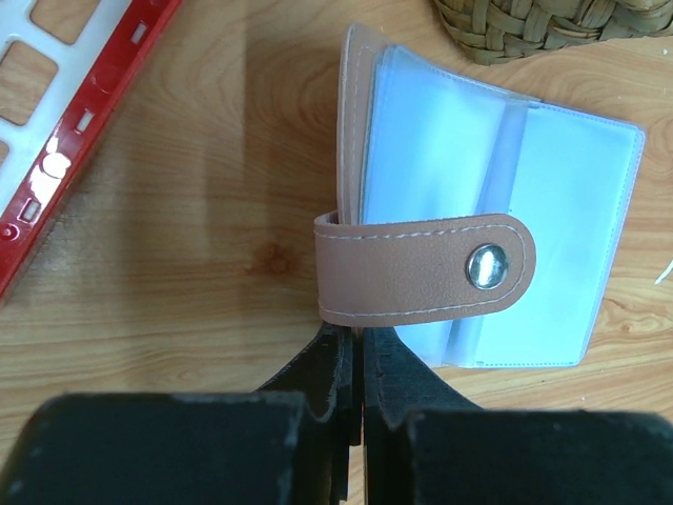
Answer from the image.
how far between the spot at pixel column 178, row 258 and the spot at pixel column 527, row 123
I need it in m. Reply in plain English.
Answer:
Looks like 0.117 m.
Work out how far the spot at pixel column 104, row 289 is from the camera's viewpoint. I need it in m. Reply in plain English.
Answer:
Roughly 0.125 m from the viewpoint.
Depth reading at the spot at pixel column 6, row 185? I need it in m. Reply in plain English.
Answer:
It's about 0.110 m away.
Depth estimate for the spot at pixel column 527, row 123, please. I need it in m. Reply in plain English.
Answer:
Roughly 0.147 m.
From where the camera sits, does the spot at pixel column 531, row 98 lie nearer than the spot at pixel column 178, row 258?
Answer:
No.
So how far away from us is the spot at pixel column 23, row 311 in this picture? I need it in m. Reply in plain English.
Answer:
Its depth is about 0.119 m.
What's the straight distance from the spot at pixel column 437, row 97 over to the spot at pixel column 6, row 185? I need it in m. Reply in plain English.
Answer:
Just about 0.112 m.
Range to the spot at pixel column 437, row 97? I need it in m. Reply in plain English.
Answer:
Depth: 0.130 m.
